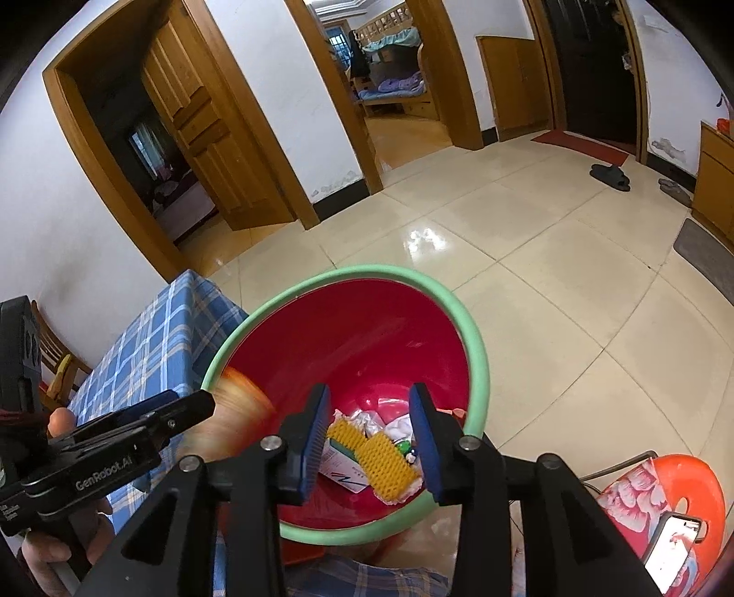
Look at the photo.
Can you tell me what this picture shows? A black gripper is held over a red bin with a green rim that has a few discarded-looking items in it, in a home with a pale tiled floor and a table with a blue checked cloth.
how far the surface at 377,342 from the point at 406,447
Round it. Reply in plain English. 14 centimeters
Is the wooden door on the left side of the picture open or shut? The wooden door on the left is open.
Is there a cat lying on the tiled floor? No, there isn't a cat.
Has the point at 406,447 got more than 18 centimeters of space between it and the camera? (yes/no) yes
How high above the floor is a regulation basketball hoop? A regulation basketball hoop is 10 feet, or about 3.05 metres, above the floor.
